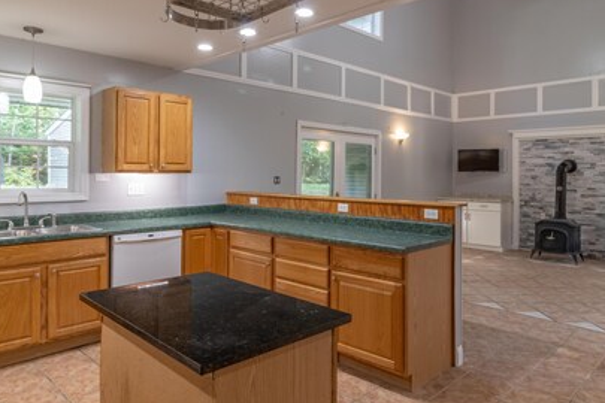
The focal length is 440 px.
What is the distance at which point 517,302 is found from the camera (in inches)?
183

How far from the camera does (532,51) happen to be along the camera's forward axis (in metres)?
7.63

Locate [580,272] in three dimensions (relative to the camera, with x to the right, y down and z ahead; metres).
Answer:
(3.86, 0.97, 6.05)

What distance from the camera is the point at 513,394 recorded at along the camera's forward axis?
2.71 metres

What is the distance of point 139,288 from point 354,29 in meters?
5.82

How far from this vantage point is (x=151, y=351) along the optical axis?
1.55 meters

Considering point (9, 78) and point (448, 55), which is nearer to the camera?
point (9, 78)

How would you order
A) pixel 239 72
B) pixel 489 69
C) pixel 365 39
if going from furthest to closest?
pixel 489 69, pixel 365 39, pixel 239 72

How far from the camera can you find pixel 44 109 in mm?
3808

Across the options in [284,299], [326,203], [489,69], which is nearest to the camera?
[284,299]

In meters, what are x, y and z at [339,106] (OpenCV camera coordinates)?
(0.56, -1.41, 6.40)

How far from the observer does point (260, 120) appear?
5342 mm

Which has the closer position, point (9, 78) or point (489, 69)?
point (9, 78)

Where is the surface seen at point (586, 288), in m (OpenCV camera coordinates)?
(3.37, 1.03, 5.19)

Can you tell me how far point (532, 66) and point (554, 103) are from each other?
2.65ft

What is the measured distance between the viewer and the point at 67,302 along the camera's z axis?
3.28 meters

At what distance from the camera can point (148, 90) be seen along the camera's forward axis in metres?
4.33

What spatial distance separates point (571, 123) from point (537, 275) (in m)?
2.97

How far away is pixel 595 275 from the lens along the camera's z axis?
231 inches

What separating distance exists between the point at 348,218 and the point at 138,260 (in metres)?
1.76

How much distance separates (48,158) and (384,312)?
315 centimetres

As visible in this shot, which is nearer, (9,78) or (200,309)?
(200,309)

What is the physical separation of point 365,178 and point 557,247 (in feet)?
10.3
